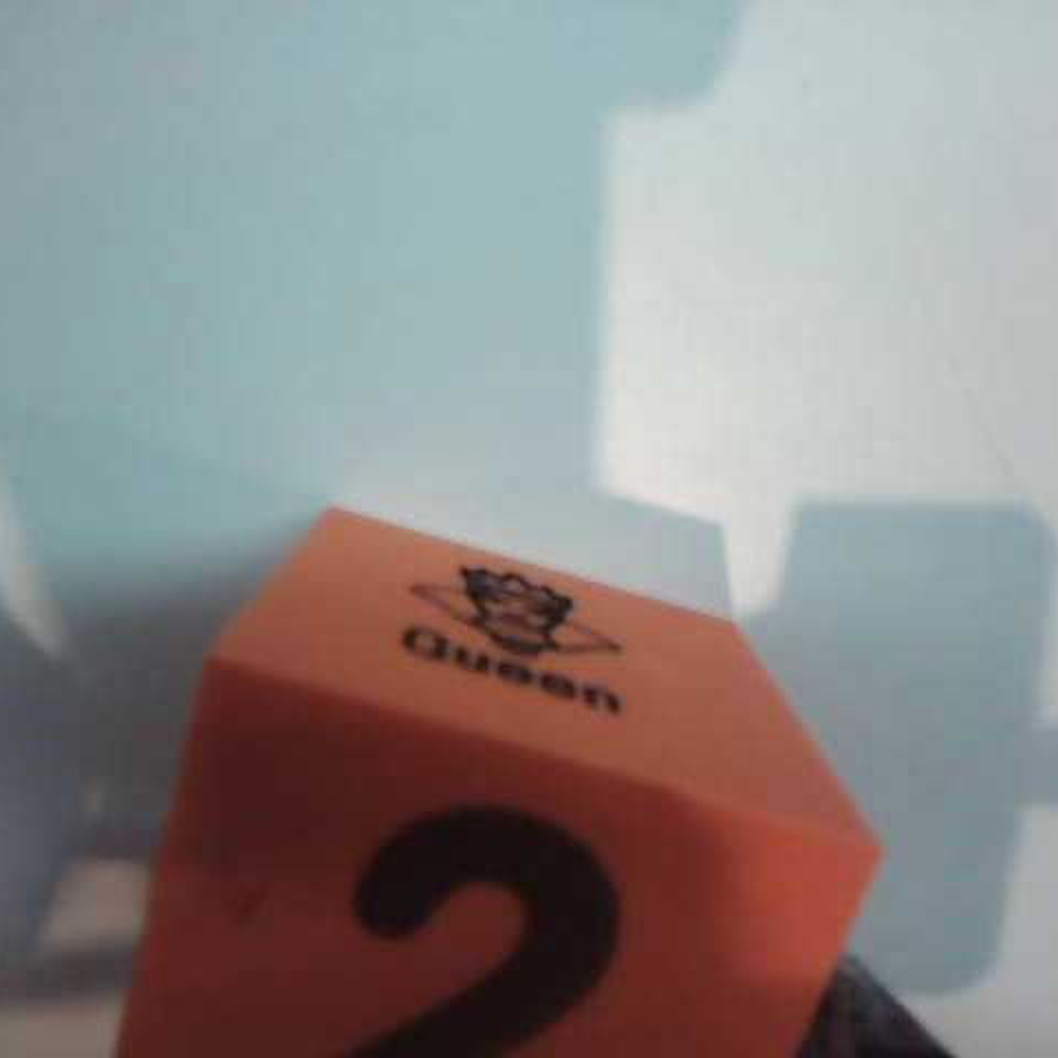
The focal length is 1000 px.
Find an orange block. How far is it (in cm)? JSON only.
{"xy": [505, 805], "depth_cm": 7.3}
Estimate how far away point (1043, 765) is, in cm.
12.5
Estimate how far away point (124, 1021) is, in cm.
7.8
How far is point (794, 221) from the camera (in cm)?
11.1
